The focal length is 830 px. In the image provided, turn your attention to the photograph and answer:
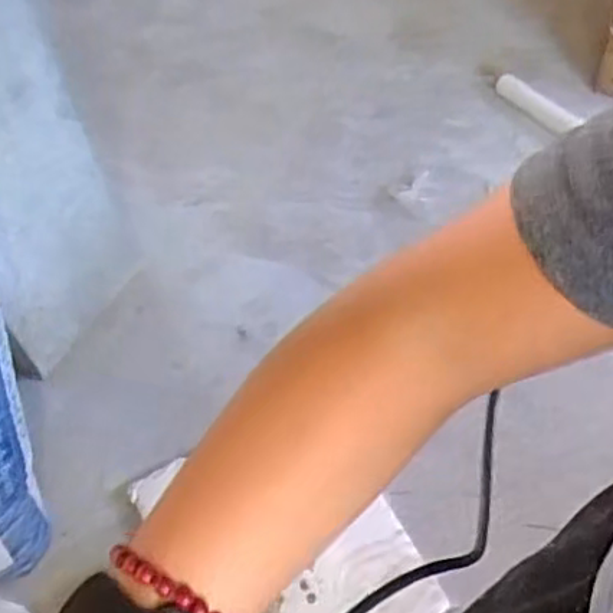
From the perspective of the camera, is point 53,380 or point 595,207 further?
point 53,380

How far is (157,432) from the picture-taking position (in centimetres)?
154.7

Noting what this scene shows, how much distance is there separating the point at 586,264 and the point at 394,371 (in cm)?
7.7

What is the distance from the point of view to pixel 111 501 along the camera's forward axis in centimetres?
142.9

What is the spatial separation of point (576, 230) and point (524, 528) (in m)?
1.226

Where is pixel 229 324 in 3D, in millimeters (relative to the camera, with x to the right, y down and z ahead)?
(-154, 37, 1644)

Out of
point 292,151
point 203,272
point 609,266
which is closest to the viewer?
point 609,266

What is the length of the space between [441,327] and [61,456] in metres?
1.352

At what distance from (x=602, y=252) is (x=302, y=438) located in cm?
11.5

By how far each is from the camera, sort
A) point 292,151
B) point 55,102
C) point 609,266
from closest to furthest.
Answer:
point 609,266
point 55,102
point 292,151

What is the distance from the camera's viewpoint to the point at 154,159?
1841 mm

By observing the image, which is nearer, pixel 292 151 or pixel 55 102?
pixel 55 102

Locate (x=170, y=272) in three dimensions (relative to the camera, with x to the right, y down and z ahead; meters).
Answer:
(-0.279, -0.068, 1.694)

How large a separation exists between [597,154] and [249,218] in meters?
1.557

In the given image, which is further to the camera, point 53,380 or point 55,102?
point 53,380

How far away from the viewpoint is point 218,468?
0.912ft

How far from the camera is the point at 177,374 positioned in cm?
158.9

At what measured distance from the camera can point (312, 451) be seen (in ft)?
0.915

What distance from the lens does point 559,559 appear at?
514 mm

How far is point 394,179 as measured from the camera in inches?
71.94

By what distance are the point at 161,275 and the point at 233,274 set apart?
0.147 m

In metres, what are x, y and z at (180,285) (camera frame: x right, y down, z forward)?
(-0.258, -0.041, 1.691)

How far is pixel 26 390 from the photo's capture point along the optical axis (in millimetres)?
1502
